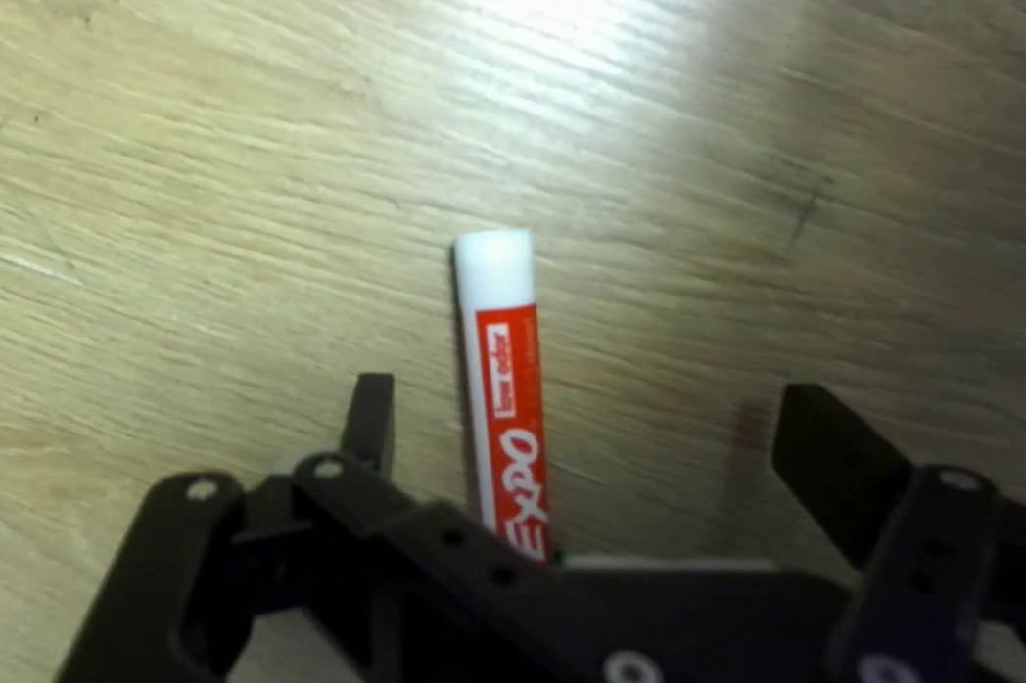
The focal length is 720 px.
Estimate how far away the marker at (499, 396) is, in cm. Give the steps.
True span ≈ 1.7 cm
Edge pixels: (470, 398), (541, 394)
Span in pixels = √((541 − 470)² + (398 − 394)²) = 71 px
Depth = focal length × true span ÷ span in pixels = 720 × 1.7 ÷ 71 = 17.2 cm
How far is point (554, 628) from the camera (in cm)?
7.4
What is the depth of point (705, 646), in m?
0.08
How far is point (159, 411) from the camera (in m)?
0.19
